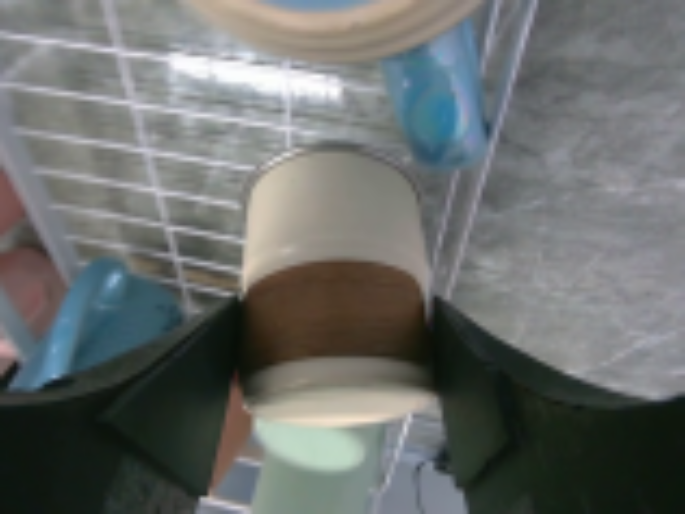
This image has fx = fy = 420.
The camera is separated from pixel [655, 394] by 13.6 in.
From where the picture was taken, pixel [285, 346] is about 4.6 in away.
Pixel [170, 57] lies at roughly 9.6 in from the camera.
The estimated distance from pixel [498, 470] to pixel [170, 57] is 10.4 in.
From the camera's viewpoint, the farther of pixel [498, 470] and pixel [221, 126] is pixel [221, 126].
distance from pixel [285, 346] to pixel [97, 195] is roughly 11.2 in
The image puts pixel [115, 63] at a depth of 10.0 in.
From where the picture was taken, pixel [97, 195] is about 12.8 in away.
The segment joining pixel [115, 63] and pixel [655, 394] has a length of 18.5 in.
